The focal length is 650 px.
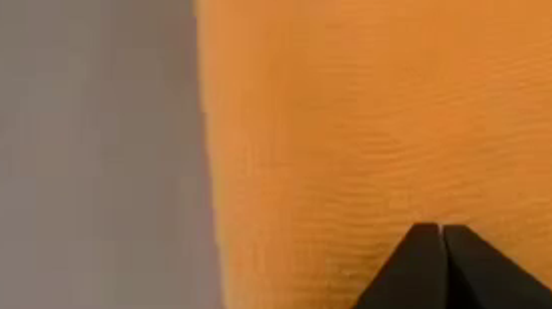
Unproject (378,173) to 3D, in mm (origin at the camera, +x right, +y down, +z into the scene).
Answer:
(19, 4, 120)

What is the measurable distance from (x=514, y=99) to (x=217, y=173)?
59 mm

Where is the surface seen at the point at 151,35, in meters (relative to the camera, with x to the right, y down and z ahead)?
(-0.028, -0.028, 0.158)

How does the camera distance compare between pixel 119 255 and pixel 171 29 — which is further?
pixel 171 29

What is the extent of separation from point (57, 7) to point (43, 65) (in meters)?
0.02

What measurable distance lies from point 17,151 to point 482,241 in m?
0.10

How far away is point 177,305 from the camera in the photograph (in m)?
0.12

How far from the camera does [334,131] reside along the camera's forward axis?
0.13m

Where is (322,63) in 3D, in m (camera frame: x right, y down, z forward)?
(0.010, -0.019, 0.136)

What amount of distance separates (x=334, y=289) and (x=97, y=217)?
0.05m

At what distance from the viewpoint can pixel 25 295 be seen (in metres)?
0.13

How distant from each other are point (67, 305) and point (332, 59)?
0.07m

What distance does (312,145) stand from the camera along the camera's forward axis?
0.415 ft

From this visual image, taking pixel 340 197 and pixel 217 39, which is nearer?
pixel 340 197

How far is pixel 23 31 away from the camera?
0.17 metres

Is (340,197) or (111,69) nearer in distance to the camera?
(340,197)

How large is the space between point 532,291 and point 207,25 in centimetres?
9.8

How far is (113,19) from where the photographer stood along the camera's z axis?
163 millimetres

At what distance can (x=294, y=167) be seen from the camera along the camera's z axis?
125 millimetres

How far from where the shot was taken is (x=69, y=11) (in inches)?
6.63

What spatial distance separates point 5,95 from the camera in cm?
15.9
